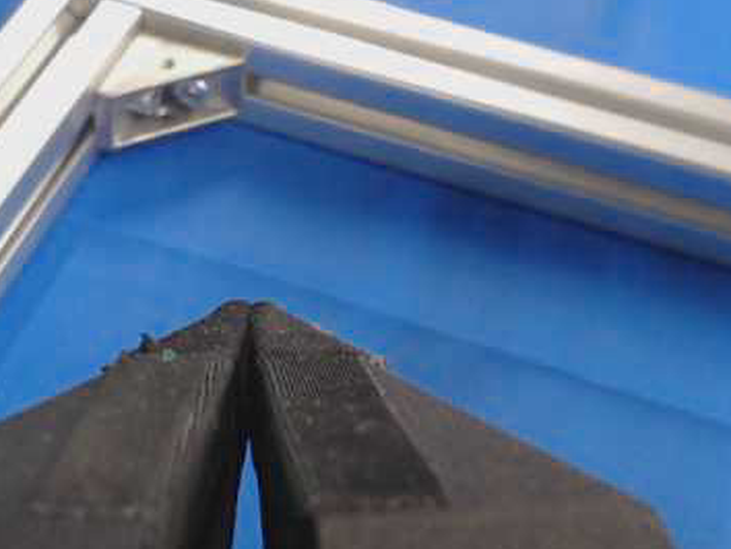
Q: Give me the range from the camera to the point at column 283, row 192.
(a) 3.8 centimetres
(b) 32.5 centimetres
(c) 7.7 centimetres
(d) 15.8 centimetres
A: b
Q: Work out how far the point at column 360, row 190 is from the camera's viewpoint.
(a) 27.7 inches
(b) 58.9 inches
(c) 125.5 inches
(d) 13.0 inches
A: d
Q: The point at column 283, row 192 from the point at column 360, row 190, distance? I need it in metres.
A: 0.019 metres
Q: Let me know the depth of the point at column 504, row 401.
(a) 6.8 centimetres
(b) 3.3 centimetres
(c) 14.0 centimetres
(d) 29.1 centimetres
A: d
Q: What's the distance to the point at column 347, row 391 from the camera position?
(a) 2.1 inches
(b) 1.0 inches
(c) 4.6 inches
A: c
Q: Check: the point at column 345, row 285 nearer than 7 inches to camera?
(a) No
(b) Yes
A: a
